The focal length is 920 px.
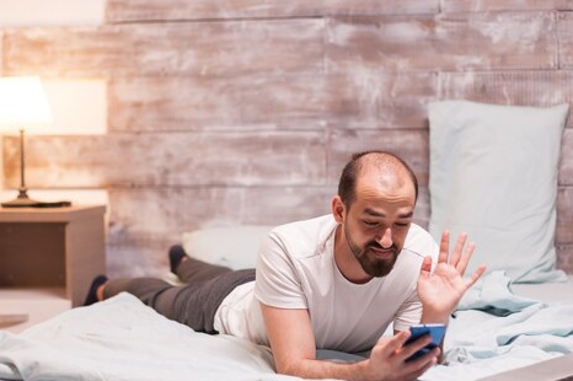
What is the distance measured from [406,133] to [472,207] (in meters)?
0.40

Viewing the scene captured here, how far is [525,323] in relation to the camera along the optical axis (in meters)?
2.16

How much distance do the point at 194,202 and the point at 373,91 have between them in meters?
0.76

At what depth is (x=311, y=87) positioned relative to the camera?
3313 millimetres

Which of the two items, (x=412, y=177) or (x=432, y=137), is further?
(x=432, y=137)

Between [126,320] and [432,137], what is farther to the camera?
[432,137]

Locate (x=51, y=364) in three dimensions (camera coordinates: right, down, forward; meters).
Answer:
(-0.42, 0.31, 1.67)

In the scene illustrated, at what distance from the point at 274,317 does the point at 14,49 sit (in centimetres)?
212

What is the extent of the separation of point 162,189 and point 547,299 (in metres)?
1.46

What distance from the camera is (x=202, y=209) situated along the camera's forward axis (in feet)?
11.1

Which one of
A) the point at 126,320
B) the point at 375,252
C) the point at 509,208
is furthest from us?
the point at 509,208

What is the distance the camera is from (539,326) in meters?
2.09

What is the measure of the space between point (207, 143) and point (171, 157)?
143 mm

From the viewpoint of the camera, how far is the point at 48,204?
124 inches

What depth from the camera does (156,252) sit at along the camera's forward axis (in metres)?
3.41

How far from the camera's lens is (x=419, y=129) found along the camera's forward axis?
129 inches

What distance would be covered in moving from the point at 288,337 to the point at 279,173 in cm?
164

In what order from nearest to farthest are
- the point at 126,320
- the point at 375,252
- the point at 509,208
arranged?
the point at 375,252
the point at 126,320
the point at 509,208

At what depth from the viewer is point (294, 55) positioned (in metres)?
3.32

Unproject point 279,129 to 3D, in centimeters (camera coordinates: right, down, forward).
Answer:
(-2, -22, 333)

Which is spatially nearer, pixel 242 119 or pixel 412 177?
pixel 412 177

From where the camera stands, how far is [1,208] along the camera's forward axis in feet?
10.3

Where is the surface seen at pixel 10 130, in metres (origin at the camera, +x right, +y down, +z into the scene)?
(-0.95, -0.21, 3.19)
